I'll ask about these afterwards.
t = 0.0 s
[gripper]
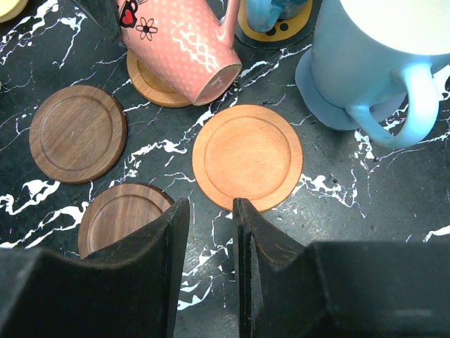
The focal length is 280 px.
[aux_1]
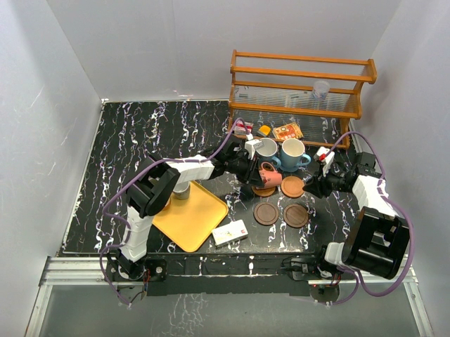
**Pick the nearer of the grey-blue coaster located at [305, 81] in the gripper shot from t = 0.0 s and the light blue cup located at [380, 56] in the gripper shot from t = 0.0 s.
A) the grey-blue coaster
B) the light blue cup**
B)

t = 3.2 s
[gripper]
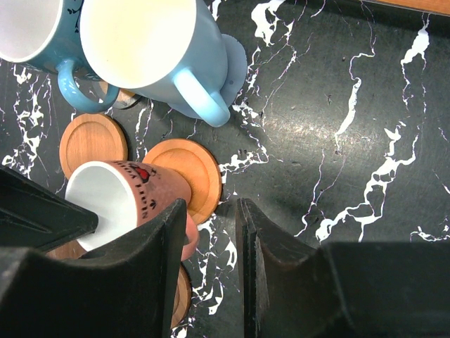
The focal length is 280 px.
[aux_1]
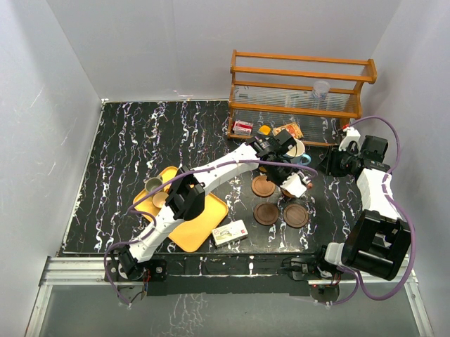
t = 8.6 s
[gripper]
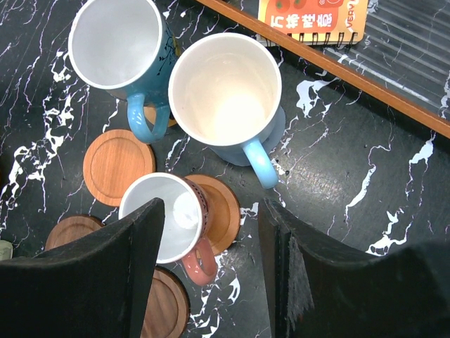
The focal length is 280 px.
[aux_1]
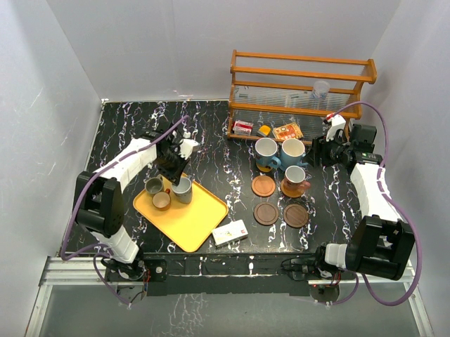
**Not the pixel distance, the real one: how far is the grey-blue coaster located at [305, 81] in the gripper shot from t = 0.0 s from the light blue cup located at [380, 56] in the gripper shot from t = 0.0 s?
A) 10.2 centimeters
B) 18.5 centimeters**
A)

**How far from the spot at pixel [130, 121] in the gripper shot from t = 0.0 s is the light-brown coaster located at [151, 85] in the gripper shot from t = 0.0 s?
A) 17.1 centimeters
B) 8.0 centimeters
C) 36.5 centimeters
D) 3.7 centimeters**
D)

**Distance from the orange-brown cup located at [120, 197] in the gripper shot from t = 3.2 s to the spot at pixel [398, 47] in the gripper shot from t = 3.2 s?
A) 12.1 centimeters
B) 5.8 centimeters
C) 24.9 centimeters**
C)

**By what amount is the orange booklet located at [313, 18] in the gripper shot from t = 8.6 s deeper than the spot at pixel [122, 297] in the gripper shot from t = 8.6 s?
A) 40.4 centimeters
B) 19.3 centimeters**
B)

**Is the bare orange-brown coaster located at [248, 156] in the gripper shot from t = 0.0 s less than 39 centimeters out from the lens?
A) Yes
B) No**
A)

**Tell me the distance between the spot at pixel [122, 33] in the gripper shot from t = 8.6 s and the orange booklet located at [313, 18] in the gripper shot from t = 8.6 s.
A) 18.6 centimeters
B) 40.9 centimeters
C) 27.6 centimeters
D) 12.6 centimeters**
A)

